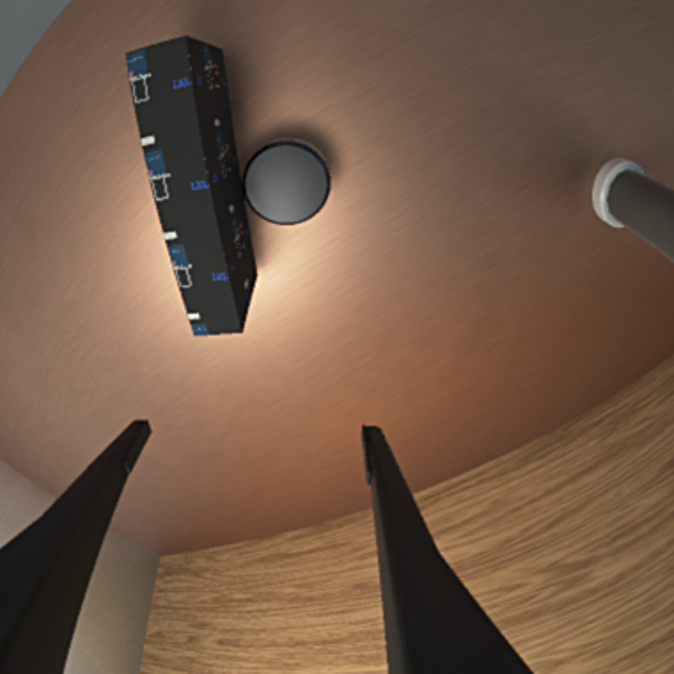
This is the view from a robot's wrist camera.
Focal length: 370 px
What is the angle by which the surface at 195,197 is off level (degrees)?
0
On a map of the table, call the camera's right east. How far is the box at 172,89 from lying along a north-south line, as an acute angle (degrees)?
0
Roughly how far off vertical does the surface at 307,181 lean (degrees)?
90
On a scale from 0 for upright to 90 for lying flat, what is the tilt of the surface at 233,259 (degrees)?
1
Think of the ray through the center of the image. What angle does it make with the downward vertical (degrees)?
38
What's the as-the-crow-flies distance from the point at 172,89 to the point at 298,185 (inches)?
5.9
